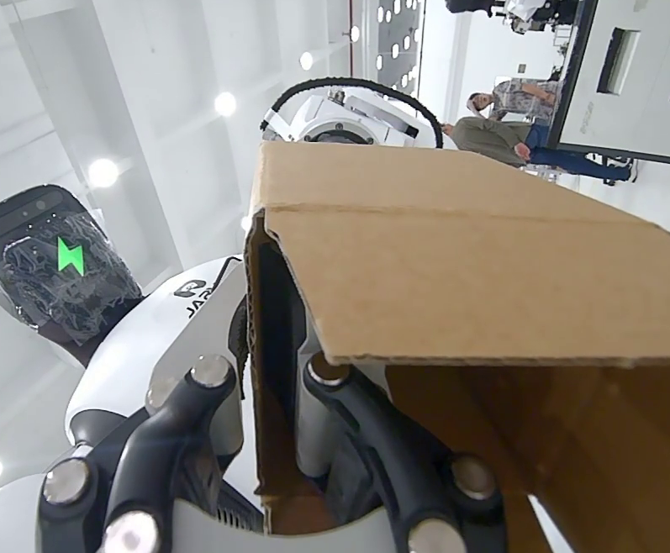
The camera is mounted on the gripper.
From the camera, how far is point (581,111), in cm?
It's about 87.2 cm away.
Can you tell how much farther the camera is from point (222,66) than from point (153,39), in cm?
by 66.4 cm
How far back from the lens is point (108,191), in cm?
I'd estimate 409.6 cm.
